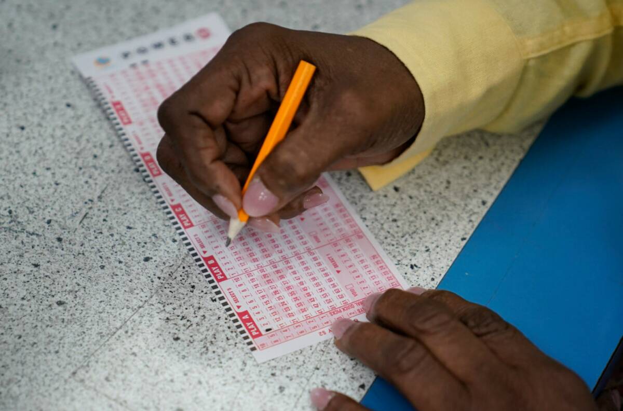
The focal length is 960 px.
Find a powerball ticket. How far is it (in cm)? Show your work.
Pixel: (255, 262)
Edge pixels: (112, 46), (329, 337)
Span in pixels = √((329 - 112)² + (337 - 46)²) = 363 px
True span ≈ 17.2 cm
Depth = focal length × true span / span in pixels = 960 × 17.2 / 363 = 45.5 cm
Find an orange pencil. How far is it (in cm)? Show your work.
Pixel: (275, 133)
Edge pixels: (225, 245), (309, 63)
Span in pixels = √((309 - 225)² + (245 - 63)²) = 200 px
True span ≈ 8.7 cm
Depth = focal length × true span / span in pixels = 960 × 8.7 / 200 = 41.8 cm
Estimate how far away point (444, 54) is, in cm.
44.5
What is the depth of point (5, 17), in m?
0.543
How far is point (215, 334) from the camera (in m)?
0.420
